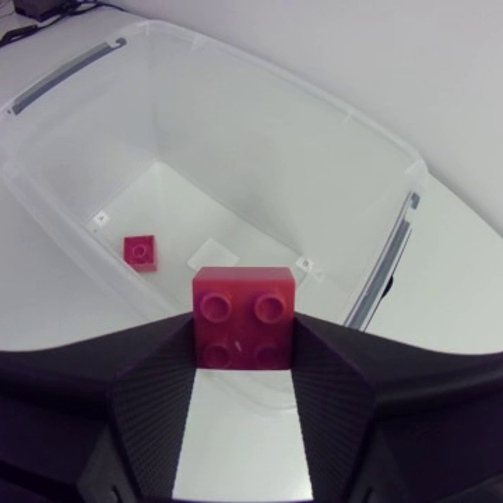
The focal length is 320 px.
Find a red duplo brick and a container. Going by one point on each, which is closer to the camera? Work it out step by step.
Red duplo brick: pixel (140, 252), depth ≈ 30.5 cm
Container: pixel (171, 141), depth ≈ 33.9 cm
Comparison: 30.5 < 33.9
Answer: red duplo brick
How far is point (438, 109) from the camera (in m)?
0.367
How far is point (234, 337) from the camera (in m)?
0.094
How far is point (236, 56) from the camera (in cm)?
22.0
